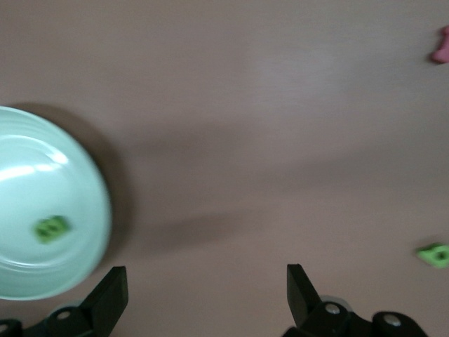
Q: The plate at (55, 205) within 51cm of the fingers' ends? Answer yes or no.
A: yes
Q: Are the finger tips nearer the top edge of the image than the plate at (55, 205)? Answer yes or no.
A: no
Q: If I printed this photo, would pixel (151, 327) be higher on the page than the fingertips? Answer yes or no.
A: no
